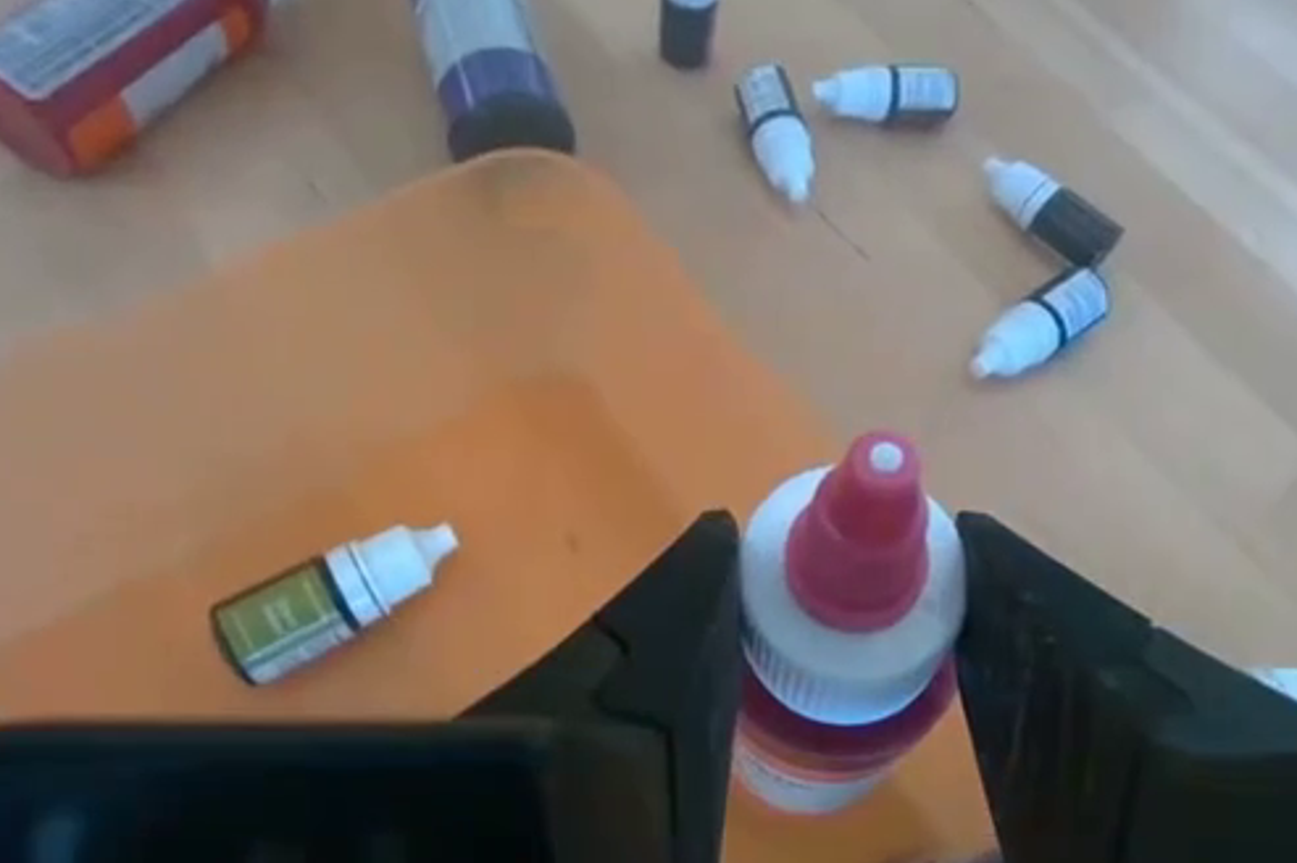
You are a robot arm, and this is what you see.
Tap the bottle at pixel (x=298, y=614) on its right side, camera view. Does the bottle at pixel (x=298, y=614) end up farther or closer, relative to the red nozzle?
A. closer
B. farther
B
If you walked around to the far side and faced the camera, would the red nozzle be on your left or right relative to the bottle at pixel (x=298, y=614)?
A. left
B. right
A
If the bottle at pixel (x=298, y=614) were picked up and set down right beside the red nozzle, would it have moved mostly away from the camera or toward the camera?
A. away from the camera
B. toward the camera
B
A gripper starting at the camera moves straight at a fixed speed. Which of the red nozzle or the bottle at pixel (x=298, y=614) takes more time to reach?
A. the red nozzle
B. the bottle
B
